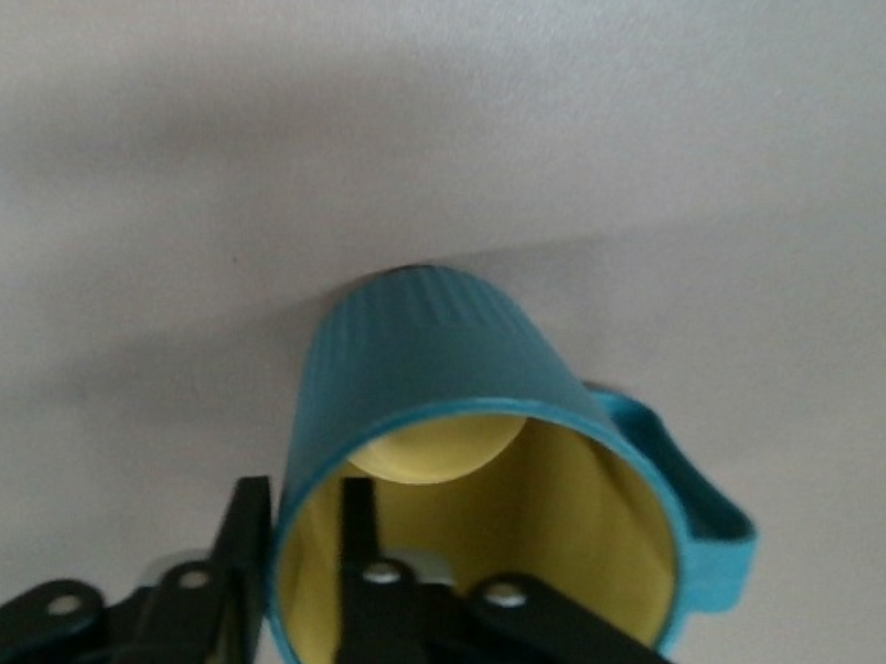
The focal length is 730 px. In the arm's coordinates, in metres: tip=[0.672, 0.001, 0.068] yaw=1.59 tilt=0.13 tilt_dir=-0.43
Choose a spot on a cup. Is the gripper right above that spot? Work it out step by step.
Cup: pixel (435, 373)
Going straight down, the gripper lands at: (304, 518)
Offset right in the picture ≈ 0.028 m
Offset up in the picture ≈ 0.038 m
Picture right, in the arm's axes = (cos(yaw), sin(yaw)) = (cos(1.59), sin(1.59)) = (-0.019, 1.000)
Picture up, in the arm's axes = (-sin(yaw), cos(yaw)) = (-1.000, -0.019)
Move = offset right × picture right + offset up × picture up = 0.028 × (-0.019, 1.000) + 0.038 × (-1.000, -0.019) = (-0.039, 0.027) m
New position = tip + move = (0.672, 0.001) + (-0.039, 0.027) = (0.633, 0.028) m
Distance to move = √((-0.039)² + 0.027²) = 0.047 m
Lined up (within 0.02 m)? 0.047 ≥ 0.02, so no
